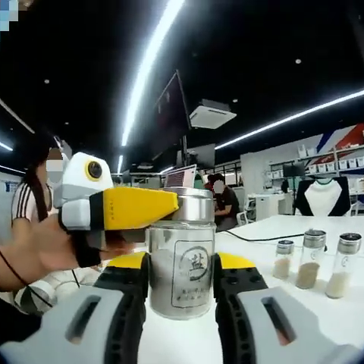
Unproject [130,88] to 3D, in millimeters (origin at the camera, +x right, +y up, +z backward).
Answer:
(-918, 1662, -2380)

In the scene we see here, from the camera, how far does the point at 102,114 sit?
3060mm

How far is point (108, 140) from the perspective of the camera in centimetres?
452.8

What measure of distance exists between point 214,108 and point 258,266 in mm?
3087

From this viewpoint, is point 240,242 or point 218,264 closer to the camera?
point 218,264

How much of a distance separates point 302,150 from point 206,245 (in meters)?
5.703

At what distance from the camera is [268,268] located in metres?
0.350

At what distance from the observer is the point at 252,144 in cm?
544.9

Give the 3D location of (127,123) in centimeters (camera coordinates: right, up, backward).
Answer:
(-132.6, 142.2, -358.1)

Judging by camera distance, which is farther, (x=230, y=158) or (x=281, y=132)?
(x=230, y=158)

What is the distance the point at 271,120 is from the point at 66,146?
20.604ft

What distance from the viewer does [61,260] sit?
13.5 cm

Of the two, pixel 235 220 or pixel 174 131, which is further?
pixel 235 220

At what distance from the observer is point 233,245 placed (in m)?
0.581

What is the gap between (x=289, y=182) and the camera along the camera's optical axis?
3420 mm

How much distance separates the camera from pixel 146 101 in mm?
2813

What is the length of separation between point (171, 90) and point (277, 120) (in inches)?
148.76
